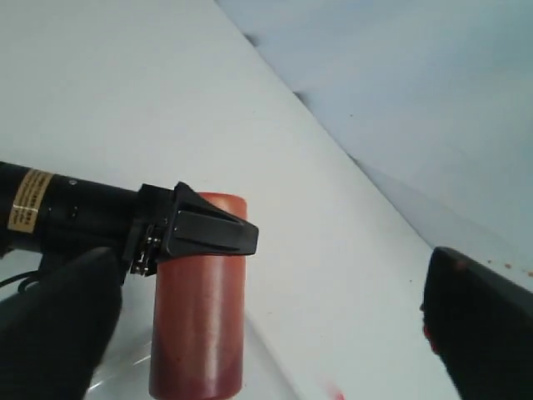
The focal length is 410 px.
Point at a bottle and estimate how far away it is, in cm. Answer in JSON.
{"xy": [198, 317], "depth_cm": 29.5}
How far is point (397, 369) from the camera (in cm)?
49.8
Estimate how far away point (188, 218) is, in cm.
29.0
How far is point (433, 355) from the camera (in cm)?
52.8
